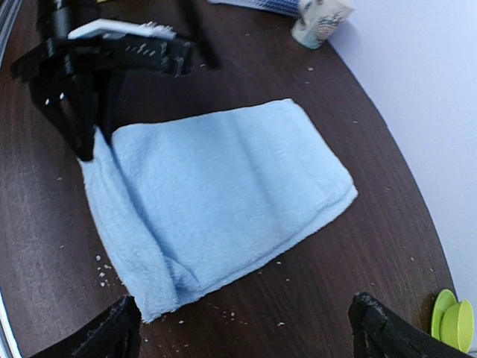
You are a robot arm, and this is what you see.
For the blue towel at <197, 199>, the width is 17.7 cm.
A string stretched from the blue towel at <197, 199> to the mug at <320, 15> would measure 44.7 cm.
